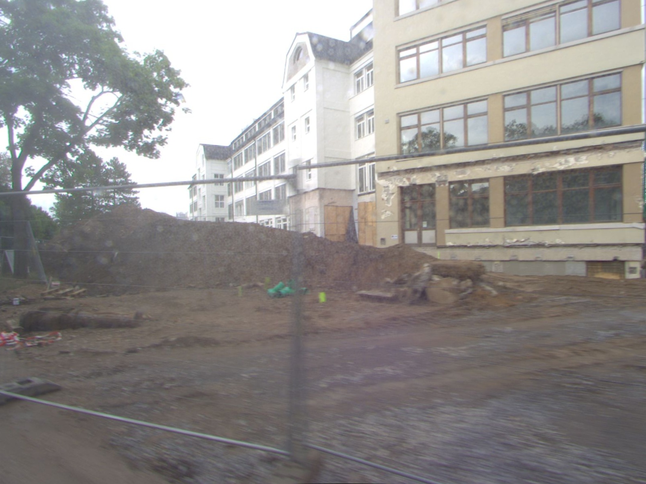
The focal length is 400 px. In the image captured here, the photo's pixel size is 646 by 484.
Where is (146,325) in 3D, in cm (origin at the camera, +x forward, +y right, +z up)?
(770, -336, -153)

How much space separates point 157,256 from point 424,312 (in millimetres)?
10377

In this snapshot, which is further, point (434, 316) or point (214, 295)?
point (214, 295)

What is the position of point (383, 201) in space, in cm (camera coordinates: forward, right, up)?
(2415, 370, 241)

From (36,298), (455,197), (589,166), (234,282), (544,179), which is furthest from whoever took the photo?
(455,197)

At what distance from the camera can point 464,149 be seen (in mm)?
1992

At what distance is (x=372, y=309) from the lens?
8.56 metres

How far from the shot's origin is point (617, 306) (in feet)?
28.2

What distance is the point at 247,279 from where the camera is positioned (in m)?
13.6

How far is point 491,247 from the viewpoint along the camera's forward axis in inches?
815

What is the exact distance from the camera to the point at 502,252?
2036cm

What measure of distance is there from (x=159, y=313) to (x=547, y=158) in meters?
18.8

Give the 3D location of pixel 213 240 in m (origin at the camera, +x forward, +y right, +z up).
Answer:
(14.92, -4.04, 0.07)

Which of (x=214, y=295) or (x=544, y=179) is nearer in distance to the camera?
(x=214, y=295)

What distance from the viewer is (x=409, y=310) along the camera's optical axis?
324 inches

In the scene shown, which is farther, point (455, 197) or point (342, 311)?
point (455, 197)

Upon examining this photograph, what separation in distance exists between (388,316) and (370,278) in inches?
193

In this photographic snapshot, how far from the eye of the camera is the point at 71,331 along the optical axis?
283 inches

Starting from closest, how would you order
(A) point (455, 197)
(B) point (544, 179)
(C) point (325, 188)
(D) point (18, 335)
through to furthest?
1. (D) point (18, 335)
2. (B) point (544, 179)
3. (A) point (455, 197)
4. (C) point (325, 188)

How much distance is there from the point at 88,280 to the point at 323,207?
75.8 feet

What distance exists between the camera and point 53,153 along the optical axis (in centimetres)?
1622

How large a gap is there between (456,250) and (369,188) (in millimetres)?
14357

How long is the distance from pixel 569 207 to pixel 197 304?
17856mm
